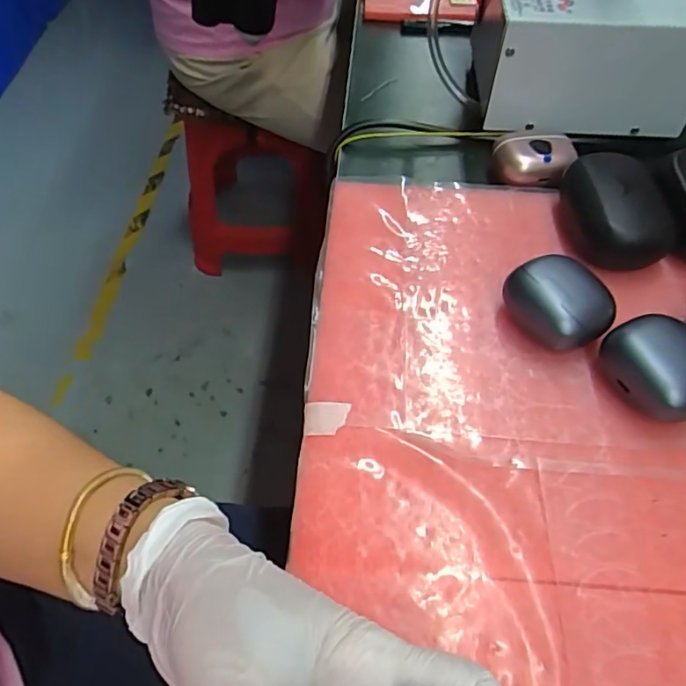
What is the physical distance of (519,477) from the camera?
0.275 meters

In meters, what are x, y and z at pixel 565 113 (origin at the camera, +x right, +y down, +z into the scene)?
(0.168, -0.173, 0.423)

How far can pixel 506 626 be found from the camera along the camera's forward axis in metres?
0.236

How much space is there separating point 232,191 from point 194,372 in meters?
0.573

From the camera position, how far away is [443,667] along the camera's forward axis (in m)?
0.183

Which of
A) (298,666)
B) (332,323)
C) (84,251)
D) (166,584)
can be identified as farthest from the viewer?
(84,251)

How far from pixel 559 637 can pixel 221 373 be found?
98.5cm

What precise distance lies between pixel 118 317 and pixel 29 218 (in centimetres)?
59.2

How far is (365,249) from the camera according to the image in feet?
1.202

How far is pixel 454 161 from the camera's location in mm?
440

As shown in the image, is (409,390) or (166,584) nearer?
(166,584)

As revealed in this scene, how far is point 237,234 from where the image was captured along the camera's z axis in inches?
49.07

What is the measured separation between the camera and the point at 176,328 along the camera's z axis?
127.9cm

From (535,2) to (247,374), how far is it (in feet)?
2.922

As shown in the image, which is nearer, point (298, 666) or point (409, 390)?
point (298, 666)

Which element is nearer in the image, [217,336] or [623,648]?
[623,648]

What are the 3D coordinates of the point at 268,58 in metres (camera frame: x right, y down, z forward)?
(-0.116, -0.443, 0.874)

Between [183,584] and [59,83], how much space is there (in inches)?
79.69

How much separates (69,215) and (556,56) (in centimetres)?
157.3

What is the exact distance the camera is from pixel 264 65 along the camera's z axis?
87.6cm

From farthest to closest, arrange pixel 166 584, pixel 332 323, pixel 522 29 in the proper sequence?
pixel 522 29, pixel 332 323, pixel 166 584

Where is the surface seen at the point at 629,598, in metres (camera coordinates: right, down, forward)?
(0.124, 0.111, 0.243)

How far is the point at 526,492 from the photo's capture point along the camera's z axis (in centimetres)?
27.0
